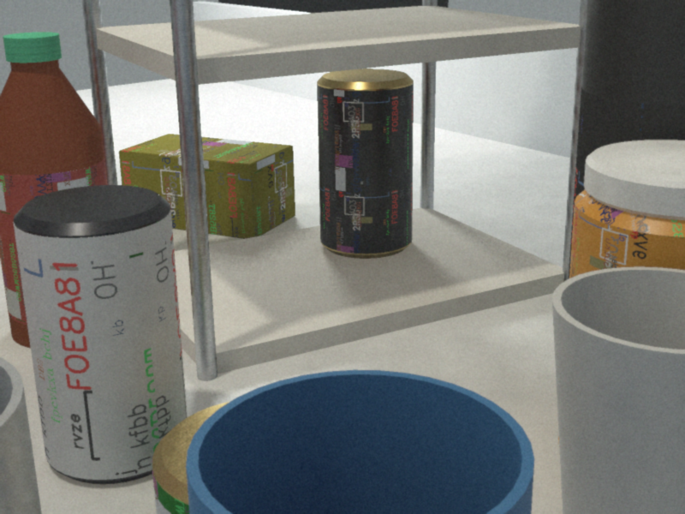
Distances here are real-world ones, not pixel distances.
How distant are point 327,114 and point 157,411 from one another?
0.919ft

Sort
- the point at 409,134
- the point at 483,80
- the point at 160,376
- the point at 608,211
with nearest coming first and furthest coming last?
the point at 608,211 < the point at 160,376 < the point at 409,134 < the point at 483,80

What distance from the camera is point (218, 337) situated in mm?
543

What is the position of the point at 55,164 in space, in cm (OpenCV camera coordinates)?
(-15.8, -5.1, 52.5)

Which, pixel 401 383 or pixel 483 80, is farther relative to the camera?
pixel 483 80

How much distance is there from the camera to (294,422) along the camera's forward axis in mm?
285

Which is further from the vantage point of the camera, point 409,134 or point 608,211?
point 409,134

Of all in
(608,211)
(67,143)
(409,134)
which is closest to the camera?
(608,211)

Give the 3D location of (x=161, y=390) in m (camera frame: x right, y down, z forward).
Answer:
(-0.080, 0.059, 0.421)

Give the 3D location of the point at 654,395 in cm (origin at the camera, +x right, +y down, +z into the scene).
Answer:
(9.7, 4.3, 29.7)

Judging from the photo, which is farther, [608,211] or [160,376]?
[160,376]

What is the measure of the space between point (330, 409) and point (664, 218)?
0.524 ft

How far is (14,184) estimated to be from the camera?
20.76 inches

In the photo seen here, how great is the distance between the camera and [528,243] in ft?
2.38

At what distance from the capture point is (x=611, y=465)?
1.034 feet

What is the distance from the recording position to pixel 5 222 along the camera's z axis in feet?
1.77

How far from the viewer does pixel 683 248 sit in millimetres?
361

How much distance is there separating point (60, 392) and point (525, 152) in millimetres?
689

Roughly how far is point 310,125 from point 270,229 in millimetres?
407

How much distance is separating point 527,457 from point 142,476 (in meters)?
0.24

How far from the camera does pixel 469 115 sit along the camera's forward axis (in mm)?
1076

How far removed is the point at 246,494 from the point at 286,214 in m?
0.52

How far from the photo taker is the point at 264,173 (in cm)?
74.4
